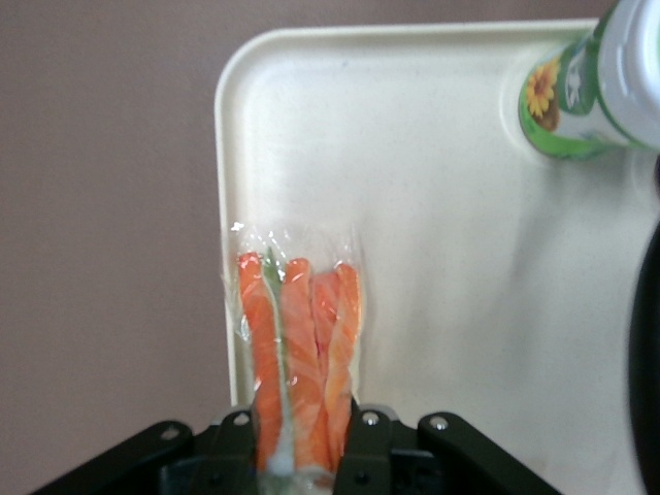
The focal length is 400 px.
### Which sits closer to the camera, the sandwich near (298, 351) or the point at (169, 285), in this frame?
The sandwich near (298, 351).

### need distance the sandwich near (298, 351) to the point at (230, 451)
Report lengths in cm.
5.0 cm.

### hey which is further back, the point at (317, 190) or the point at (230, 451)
The point at (317, 190).

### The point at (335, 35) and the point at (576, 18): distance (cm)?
10.7 cm.

